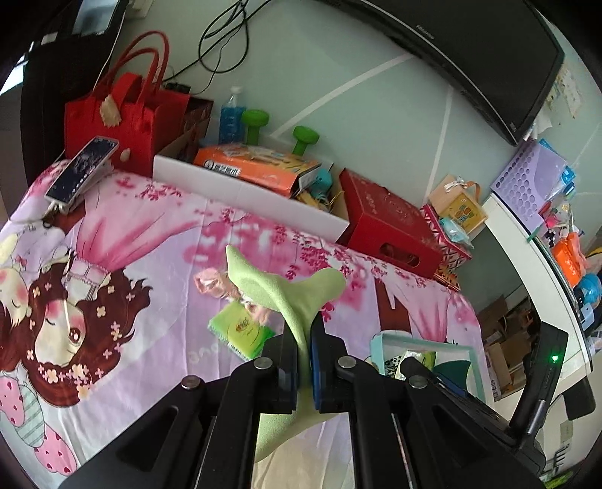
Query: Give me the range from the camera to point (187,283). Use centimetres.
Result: 26.5
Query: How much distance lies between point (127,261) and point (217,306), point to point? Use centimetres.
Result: 13.6
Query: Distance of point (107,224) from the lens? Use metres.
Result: 0.250
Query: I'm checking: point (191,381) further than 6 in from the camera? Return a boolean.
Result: False
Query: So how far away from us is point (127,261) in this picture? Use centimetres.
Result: 23.9
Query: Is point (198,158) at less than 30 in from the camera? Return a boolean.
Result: True
